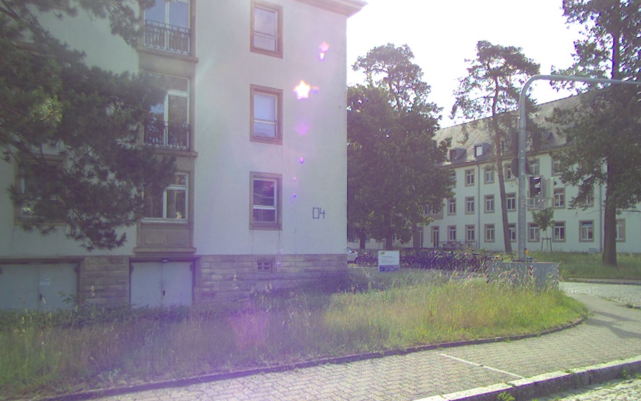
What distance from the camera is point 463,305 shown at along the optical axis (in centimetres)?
864

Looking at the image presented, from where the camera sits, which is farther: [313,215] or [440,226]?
[440,226]

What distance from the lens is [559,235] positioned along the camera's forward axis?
5711cm

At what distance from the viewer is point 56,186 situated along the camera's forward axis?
9.66 m

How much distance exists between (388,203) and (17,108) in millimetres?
32250

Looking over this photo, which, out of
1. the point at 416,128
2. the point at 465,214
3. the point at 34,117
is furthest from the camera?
the point at 465,214

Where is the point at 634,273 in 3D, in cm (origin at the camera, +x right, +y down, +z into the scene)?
(1438, 327, 2420)

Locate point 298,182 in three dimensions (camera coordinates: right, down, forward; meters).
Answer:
(-0.96, -0.73, 21.83)

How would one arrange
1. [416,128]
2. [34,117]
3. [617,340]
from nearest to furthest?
[34,117] < [617,340] < [416,128]

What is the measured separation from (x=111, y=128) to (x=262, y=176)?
12.0 meters

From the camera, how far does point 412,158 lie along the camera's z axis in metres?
37.9

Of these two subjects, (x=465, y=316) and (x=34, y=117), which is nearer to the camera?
(x=34, y=117)

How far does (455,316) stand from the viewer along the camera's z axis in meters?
8.49

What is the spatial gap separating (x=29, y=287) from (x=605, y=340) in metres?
16.1

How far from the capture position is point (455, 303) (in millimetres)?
8652

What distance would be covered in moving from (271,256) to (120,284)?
6223 mm

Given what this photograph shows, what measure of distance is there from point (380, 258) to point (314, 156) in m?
5.79

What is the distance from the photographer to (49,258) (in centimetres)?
1639

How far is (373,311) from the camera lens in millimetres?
7783

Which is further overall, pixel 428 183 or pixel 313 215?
pixel 428 183

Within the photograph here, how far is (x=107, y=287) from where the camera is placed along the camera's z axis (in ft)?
55.8

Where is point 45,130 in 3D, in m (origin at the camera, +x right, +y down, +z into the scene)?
(-4.24, -1.04, 7.58)

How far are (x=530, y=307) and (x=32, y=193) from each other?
32.5 feet
